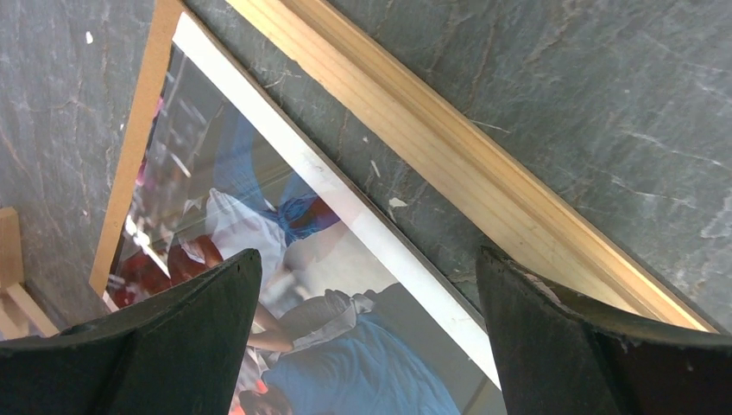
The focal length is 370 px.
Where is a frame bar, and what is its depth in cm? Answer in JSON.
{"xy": [483, 163], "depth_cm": 13.5}
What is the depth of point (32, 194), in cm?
36.1
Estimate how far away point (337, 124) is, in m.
0.163
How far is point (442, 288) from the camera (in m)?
0.162
